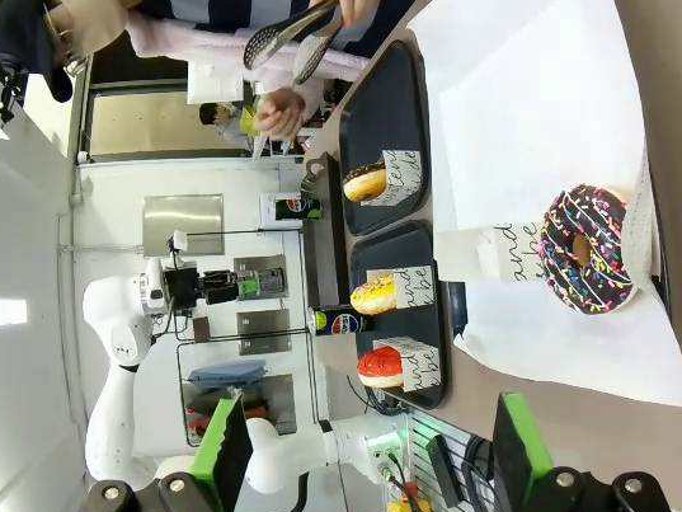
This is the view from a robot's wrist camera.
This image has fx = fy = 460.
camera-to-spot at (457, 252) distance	0.45 m
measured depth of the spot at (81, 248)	3.61 m
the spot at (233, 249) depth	3.95 m
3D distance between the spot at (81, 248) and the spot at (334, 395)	2.62 m
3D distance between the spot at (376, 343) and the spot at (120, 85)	4.11 m
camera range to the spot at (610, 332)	0.31 m
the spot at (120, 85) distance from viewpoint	3.79 m
